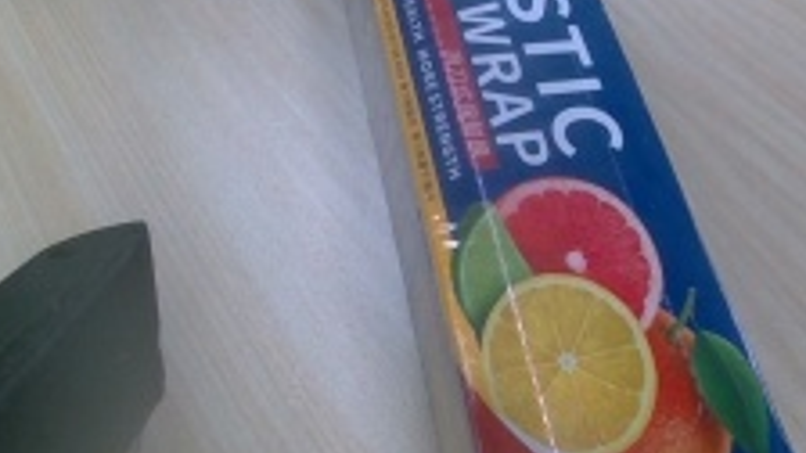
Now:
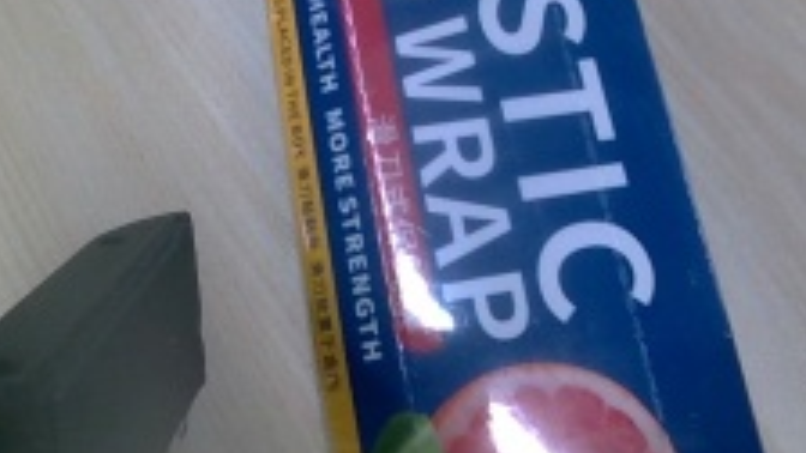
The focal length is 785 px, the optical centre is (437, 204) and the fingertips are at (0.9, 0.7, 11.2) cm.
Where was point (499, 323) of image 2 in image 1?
[528, 157]
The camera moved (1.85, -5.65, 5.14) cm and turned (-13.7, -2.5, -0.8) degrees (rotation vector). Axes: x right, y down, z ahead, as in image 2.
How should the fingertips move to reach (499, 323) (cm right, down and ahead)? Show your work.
Same point in image 1: (528, 157)
Lens distortion: small
With the camera's turn undone = (528, 157) rotated by (13.7, 2.5, 0.8) degrees = (570, -37)
Disparity in y = -37 - 323 = -360 px
Pixels from centre = -37 - 204 = -241 px
Depth = (focal length · move down - pixels from centre · move ahead) / disparity = (785 · (-5.65) - (-241) · 5.14) / (-360) = (-4435.25 - (-1238.74)) / (-360) = -3196.51 / (-360) = 8.9 cm
Right of the camera = (x - centre x) · depth / focal length = (499 - 437) · 8.9 / 785 = 0.7 cm
Down from the camera = (y - centre y) · depth / focal length = (323 - 204) · 8.9 / 785 = 1.3 cm
From the fingertips = (right, down, depth) - fingertips = (0.7, 1.3, 8.9) - (0.9, 0.7, 11.2) = (-0.2, 0.6, -2.3) cm
If I closed now, would that point be between the fingertips? yes
